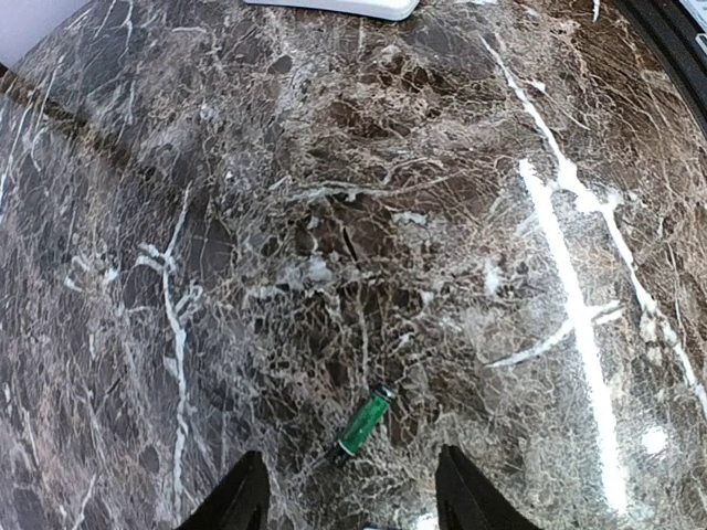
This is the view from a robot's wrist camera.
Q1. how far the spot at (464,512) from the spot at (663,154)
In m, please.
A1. 0.208 meters.

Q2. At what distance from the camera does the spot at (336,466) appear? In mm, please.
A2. 158 millimeters.

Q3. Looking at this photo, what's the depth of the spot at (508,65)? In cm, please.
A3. 18.1 centimeters.

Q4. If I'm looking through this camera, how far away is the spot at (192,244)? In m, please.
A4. 0.198 meters.

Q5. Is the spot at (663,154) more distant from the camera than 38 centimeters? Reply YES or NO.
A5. NO.

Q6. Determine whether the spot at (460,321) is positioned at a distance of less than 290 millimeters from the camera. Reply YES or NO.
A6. YES.

